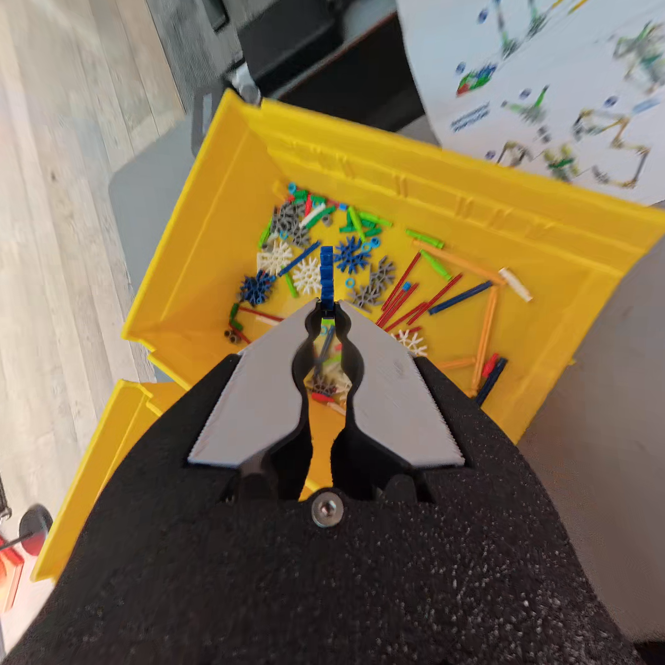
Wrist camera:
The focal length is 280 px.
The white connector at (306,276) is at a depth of 28 centimeters.
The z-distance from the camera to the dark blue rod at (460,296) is 24 centimeters.
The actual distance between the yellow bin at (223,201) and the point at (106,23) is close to 229 centimeters.
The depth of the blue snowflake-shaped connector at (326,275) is 14 centimeters.
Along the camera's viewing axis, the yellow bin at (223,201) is 24 centimeters out.
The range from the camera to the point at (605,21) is 22 centimeters.
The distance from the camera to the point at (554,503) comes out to 22 centimeters.
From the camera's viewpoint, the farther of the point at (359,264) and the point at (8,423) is the point at (8,423).
